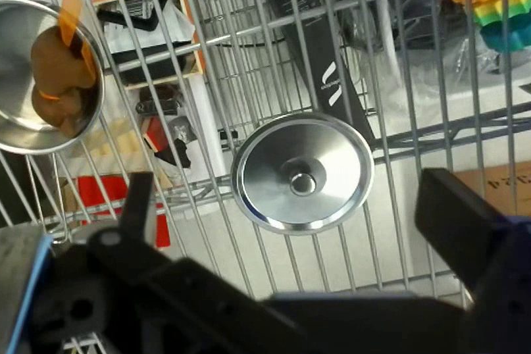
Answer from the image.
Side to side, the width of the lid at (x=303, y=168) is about 3.8 inches.
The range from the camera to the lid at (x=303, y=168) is 13.2 inches.
